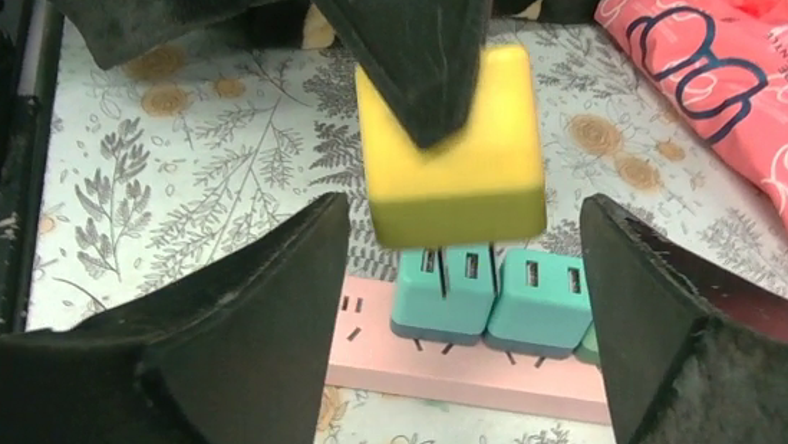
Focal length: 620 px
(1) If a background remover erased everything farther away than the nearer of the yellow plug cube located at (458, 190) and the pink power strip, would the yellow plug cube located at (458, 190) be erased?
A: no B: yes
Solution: A
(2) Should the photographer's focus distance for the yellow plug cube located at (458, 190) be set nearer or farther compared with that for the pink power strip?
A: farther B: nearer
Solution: B
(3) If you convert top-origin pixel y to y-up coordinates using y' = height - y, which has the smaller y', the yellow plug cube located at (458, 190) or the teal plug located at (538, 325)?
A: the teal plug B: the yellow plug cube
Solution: A
